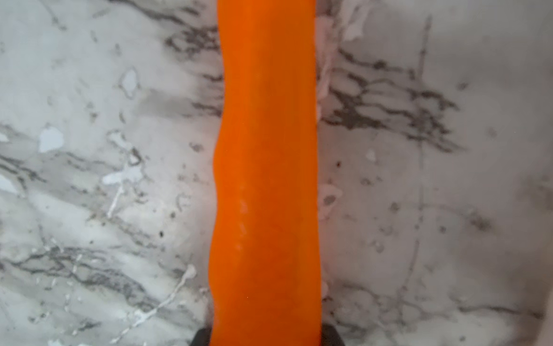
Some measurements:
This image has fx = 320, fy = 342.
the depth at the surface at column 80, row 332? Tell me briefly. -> It's about 9.7 cm away.
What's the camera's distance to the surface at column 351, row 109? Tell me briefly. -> It's roughly 7.4 cm from the lens.
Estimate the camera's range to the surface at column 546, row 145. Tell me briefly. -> It's about 7.7 cm away.
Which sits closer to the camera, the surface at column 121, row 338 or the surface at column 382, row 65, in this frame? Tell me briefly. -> Should be the surface at column 382, row 65.
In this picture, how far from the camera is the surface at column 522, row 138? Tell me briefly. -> It's roughly 7.7 cm from the lens.
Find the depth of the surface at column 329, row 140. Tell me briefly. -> Looks like 7.6 cm.
